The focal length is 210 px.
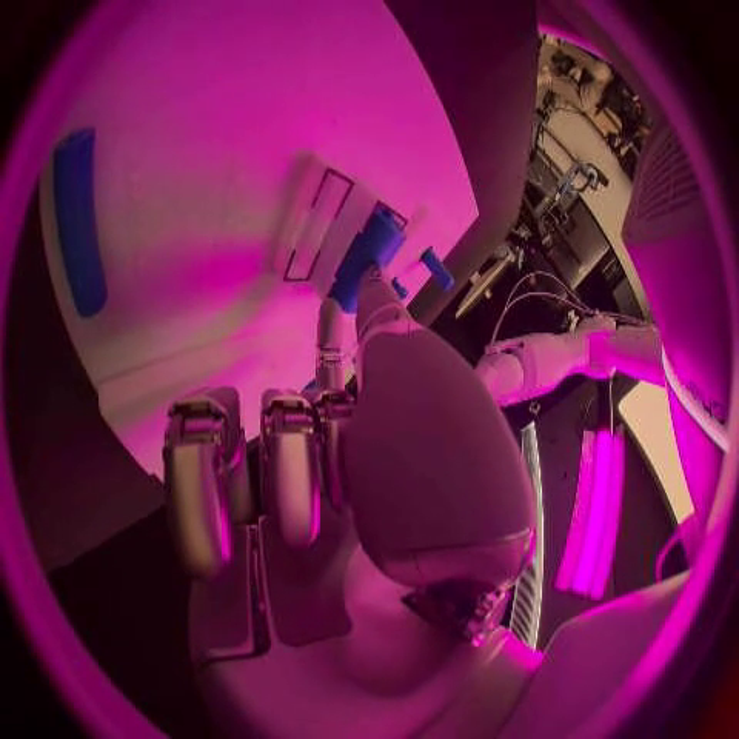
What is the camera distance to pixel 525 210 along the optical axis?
17.74 inches

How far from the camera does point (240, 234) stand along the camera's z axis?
0.080m

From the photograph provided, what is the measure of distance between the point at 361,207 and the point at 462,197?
0.164m

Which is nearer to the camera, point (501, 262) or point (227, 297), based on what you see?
point (227, 297)

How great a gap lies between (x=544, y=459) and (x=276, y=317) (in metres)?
3.011

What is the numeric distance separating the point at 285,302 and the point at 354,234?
0.206ft

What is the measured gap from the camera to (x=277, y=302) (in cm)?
13.3

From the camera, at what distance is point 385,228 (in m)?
0.107

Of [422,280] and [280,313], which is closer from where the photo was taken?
[280,313]

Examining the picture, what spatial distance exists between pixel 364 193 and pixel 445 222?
159 millimetres

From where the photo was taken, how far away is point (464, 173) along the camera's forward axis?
0.152m

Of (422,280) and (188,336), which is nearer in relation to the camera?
(188,336)

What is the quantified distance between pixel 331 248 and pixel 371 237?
24mm

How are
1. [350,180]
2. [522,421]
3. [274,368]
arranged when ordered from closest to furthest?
[350,180], [274,368], [522,421]

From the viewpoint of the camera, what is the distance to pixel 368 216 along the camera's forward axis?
105 millimetres

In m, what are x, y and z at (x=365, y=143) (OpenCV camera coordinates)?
(0.001, -0.095, 0.084)

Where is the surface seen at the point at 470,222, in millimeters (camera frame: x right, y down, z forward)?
(157, -175, 254)

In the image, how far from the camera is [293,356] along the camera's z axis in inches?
8.03

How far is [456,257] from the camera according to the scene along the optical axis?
13.31 inches

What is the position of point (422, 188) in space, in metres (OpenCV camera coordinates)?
(0.047, -0.116, 0.138)

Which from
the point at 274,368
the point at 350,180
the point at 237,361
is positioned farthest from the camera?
the point at 274,368

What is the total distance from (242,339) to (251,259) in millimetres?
55

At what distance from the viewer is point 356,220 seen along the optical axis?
0.344 feet
